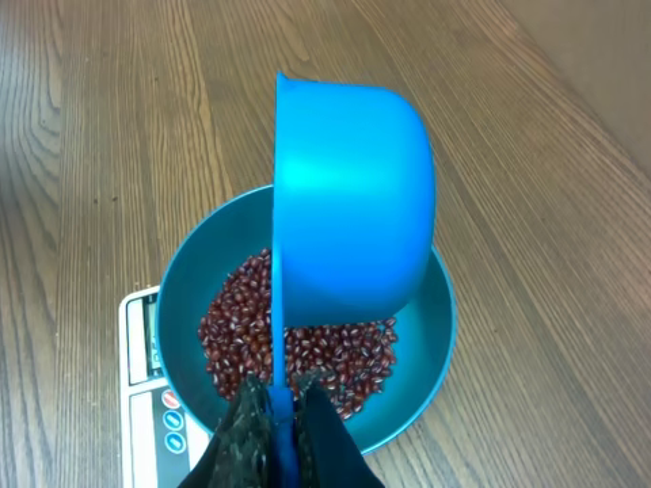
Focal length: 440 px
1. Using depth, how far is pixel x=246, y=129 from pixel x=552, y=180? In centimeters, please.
29.9 cm
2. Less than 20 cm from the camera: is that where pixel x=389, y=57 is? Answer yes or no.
no
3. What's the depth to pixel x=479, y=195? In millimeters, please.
411 mm
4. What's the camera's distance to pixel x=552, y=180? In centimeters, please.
42.1 cm
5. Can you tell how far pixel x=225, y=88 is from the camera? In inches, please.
18.9 in
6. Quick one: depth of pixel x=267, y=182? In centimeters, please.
41.6 cm
